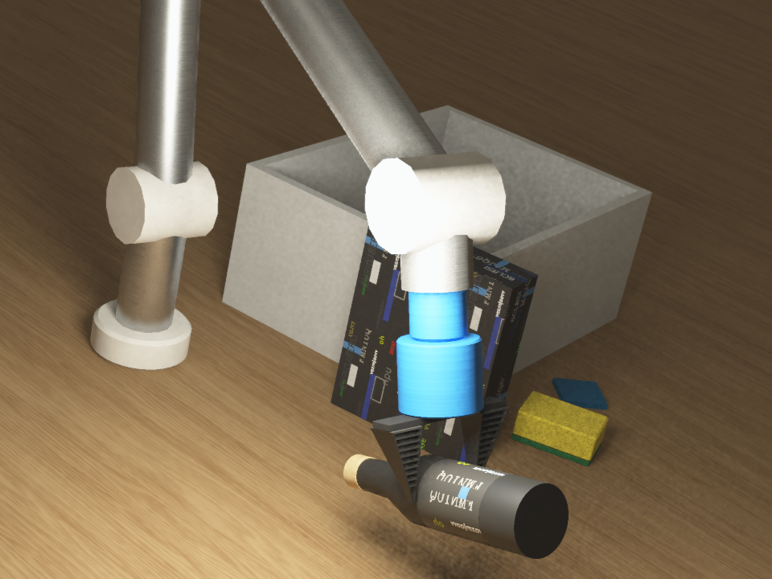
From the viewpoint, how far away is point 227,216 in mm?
2172

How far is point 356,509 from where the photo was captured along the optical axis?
1.624 meters

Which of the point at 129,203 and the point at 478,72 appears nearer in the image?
the point at 129,203

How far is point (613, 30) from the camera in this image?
131.25 inches

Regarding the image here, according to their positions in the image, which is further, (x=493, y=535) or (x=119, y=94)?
(x=119, y=94)

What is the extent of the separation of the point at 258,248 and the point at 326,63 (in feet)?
1.577

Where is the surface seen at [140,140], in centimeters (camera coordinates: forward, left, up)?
(171.0, 24.2, 14.7)

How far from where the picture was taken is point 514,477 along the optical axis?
1.372 m

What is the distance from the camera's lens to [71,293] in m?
1.902

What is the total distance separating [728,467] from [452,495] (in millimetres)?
551

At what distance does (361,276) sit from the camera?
1.732 metres

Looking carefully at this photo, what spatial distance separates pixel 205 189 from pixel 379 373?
0.255m

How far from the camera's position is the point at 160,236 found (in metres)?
1.728

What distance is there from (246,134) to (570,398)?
29.64 inches

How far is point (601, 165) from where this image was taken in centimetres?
262.4

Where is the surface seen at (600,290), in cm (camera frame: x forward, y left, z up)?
(205.2, -25.4, -0.1)

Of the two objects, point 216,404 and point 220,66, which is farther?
point 220,66
